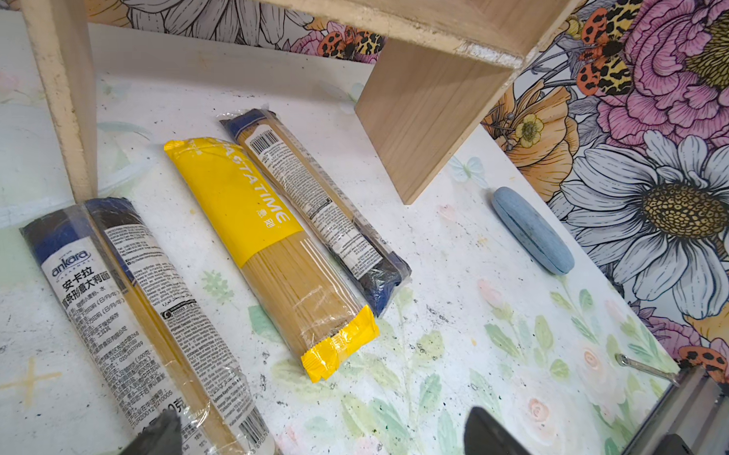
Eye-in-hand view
> Report the depth value at the spot at pixel (362,275). Reply in plain English.
Roughly 35.6 centimetres from the viewpoint.
> Report the depth value at the spot at pixel (414,340). Reply in plain English.
Roughly 37.0 centimetres from the viewpoint.
> Report the depth value at the spot at pixel (332,72). Reply in plain English.
Roughly 62.4 centimetres from the viewpoint.
> Report the depth value at the spot at pixel (296,38). Reply in plain English.
Roughly 61.4 centimetres from the viewpoint.
> Report the depth value at the spot at pixel (303,208). Reply in plain English.
Roughly 37.4 centimetres from the viewpoint.
> Report the depth value at the spot at pixel (341,269). Reply in plain English.
Roughly 37.4 centimetres from the viewpoint.
> What depth would a depth sensor at the camera report for the spot at pixel (695,361)? Reply in plain English.
The spot at pixel (695,361) sits about 62.7 centimetres away.
